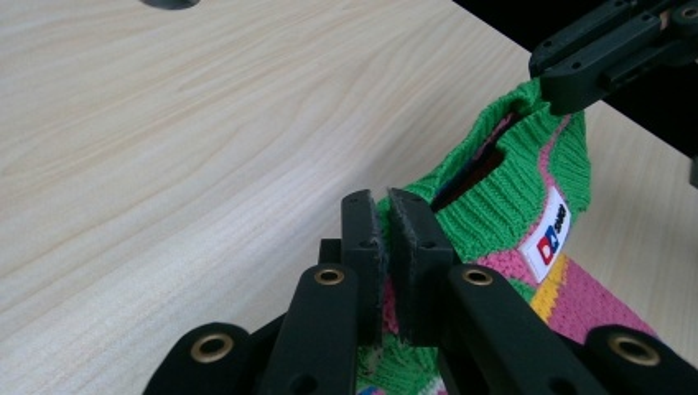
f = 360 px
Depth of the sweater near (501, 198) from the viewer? That's 10.6 cm.
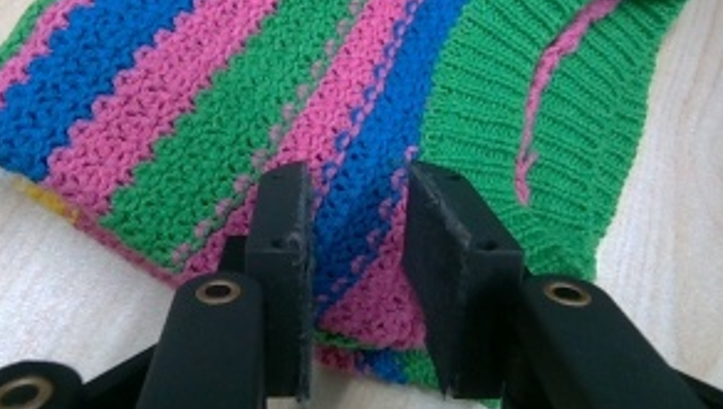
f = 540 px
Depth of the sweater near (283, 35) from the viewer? That's 10.3 cm.
